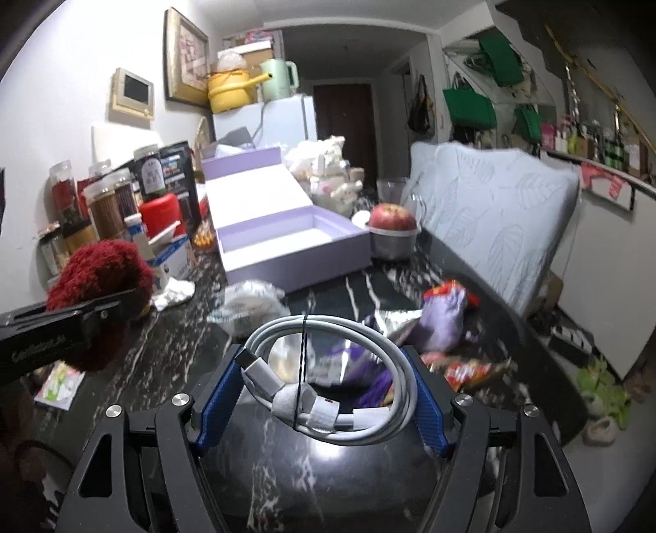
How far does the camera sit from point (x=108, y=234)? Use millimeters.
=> Around 301 mm.
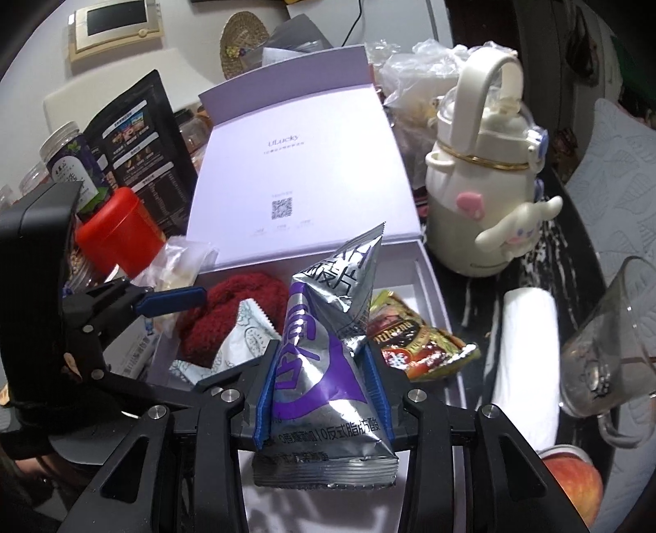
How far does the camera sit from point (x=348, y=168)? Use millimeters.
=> Around 209 mm.
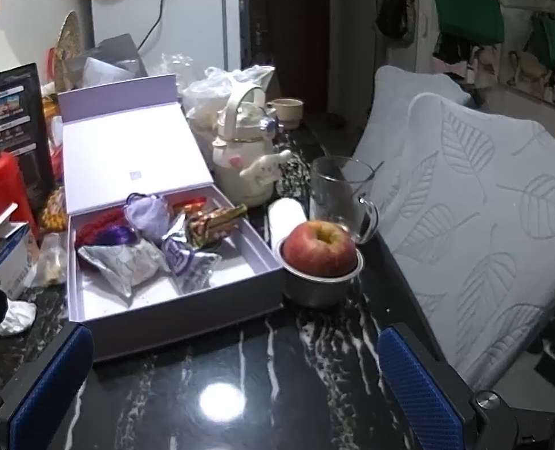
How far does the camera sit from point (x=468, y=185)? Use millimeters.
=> Around 495 mm.
